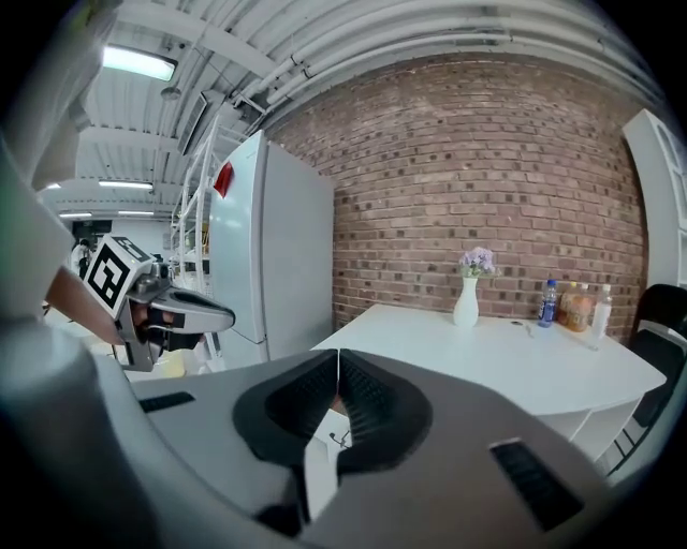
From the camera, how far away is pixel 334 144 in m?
0.994

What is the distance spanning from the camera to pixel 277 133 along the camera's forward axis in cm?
133.3

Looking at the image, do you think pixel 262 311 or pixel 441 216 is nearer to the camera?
pixel 262 311

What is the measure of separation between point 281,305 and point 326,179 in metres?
0.748

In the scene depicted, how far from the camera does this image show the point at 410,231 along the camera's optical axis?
0.802 metres

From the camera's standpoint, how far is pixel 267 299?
0.600 metres

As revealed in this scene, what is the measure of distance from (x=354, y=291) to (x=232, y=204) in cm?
79.7

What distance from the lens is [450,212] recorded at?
688 mm

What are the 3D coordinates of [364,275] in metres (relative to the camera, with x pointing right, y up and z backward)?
(0.135, -0.017, -0.963)

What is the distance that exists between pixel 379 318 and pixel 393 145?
3.185 feet

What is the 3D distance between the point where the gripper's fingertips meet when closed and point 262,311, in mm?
571

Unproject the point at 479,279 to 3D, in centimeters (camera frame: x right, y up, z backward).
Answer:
(65.7, -3.4, -64.1)

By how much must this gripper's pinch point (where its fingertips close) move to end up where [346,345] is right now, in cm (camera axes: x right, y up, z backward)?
(2.1, -18.1, -38.3)

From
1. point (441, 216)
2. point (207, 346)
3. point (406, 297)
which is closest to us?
point (441, 216)

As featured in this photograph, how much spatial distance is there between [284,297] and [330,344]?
0.305 meters

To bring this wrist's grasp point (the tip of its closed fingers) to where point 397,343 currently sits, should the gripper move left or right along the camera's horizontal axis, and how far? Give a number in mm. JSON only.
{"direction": "right", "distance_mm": 191}

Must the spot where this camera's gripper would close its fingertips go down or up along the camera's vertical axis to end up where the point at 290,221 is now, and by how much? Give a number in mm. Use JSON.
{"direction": "up", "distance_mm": 276}

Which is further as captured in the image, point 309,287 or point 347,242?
point 347,242

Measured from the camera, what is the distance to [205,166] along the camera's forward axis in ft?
2.349

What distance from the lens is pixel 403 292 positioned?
84.8 cm

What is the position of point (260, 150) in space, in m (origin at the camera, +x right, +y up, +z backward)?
(-0.305, 0.457, -0.488)

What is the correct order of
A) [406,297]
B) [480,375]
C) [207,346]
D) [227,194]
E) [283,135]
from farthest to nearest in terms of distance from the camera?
[283,135]
[207,346]
[406,297]
[227,194]
[480,375]

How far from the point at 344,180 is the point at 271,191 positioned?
22.78 inches

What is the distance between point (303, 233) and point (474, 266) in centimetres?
74.6

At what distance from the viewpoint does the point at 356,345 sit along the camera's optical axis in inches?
19.28

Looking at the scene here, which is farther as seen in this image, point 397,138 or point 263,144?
point 397,138

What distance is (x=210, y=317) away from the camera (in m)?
0.158
